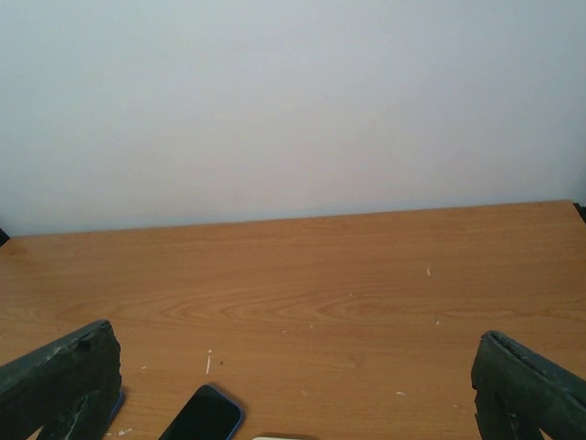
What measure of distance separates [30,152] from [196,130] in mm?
343

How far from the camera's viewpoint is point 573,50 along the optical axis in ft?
1.368

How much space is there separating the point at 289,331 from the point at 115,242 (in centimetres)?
43.3

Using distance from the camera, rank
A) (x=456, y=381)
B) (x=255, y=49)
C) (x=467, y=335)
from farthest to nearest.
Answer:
(x=255, y=49) → (x=467, y=335) → (x=456, y=381)

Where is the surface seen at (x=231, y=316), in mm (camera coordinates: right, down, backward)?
(-86, 133, -514)

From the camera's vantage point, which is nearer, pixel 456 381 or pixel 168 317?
pixel 456 381

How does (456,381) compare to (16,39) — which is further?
(16,39)

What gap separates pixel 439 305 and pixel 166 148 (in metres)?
0.475

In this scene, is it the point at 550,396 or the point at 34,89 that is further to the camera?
the point at 34,89

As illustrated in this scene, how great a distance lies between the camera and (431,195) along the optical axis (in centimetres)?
57.9

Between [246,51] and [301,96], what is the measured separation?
9.3 cm

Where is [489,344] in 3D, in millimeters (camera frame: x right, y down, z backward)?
(45, 29, -85)

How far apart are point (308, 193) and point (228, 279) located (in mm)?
191

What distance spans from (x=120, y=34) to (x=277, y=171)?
29.2 cm

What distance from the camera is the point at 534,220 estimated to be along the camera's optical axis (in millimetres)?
518

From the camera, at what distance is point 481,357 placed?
0.088 meters

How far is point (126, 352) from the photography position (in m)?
0.509

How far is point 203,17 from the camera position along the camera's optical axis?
461 millimetres

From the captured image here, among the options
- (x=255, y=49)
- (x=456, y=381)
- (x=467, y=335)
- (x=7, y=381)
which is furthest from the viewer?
(x=255, y=49)

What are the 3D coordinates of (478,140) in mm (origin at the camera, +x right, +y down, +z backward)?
(256, -110, -507)

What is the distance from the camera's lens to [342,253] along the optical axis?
55.5cm

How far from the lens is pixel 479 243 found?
20.03 inches

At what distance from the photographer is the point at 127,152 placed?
0.627 meters
